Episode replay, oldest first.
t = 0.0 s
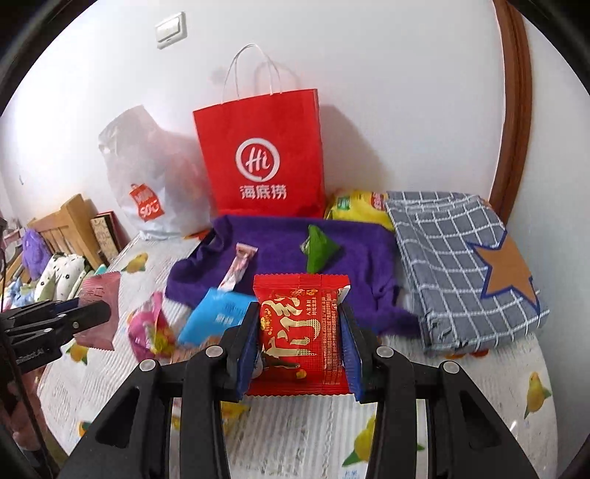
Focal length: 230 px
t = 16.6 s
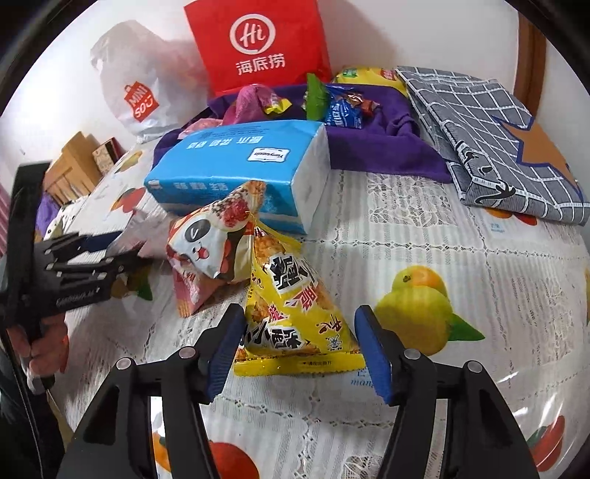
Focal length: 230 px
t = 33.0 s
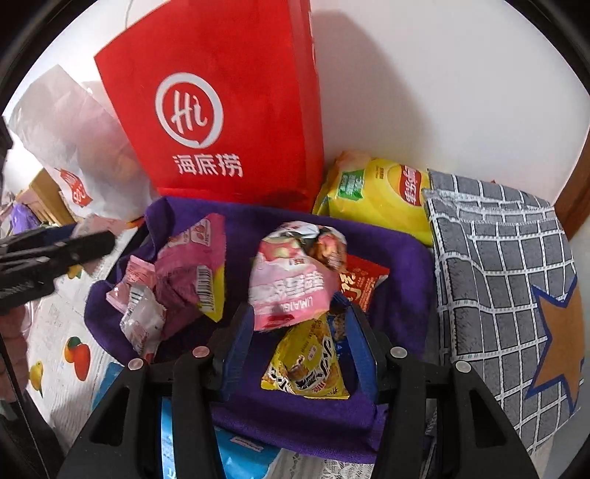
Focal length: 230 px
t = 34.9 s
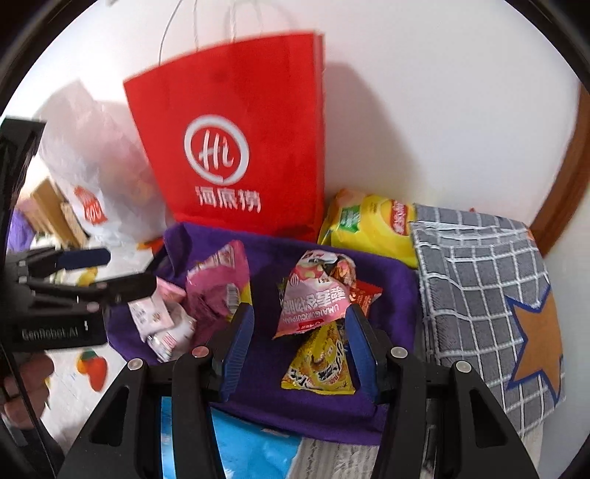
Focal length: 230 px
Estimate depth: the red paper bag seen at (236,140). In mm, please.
203 mm.
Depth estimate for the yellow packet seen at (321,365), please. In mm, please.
153 mm.
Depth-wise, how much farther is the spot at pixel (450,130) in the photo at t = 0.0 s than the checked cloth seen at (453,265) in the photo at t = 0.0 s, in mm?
59 mm.
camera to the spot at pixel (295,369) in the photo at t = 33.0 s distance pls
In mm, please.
114 mm.
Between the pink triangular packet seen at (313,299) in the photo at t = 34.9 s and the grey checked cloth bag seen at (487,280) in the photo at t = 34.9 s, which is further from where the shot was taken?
The grey checked cloth bag.
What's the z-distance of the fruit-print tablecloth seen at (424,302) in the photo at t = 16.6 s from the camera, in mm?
125 mm.
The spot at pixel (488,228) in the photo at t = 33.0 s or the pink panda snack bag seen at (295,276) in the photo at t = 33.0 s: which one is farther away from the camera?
The spot at pixel (488,228) in the photo at t = 33.0 s.
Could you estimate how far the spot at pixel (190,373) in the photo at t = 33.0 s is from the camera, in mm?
62 mm.
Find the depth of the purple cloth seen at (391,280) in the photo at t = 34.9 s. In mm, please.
251 mm.
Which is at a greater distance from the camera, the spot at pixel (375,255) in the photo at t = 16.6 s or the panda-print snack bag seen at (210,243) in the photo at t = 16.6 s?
The spot at pixel (375,255) in the photo at t = 16.6 s.
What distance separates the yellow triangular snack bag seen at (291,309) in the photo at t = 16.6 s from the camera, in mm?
102 mm.
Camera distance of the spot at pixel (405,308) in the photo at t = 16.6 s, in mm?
125 mm.
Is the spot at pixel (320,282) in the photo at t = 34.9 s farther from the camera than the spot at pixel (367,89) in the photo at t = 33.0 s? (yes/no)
No.
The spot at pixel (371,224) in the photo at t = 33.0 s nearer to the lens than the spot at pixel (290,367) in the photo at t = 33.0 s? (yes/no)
No.
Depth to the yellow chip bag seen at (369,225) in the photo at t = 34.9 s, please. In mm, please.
289 mm.
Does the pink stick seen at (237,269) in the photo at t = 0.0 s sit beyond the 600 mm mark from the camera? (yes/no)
No.
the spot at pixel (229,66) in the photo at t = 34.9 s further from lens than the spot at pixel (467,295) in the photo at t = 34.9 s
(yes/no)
No.
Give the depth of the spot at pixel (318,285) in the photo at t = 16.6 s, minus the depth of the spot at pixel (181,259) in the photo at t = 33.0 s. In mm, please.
-57 mm.
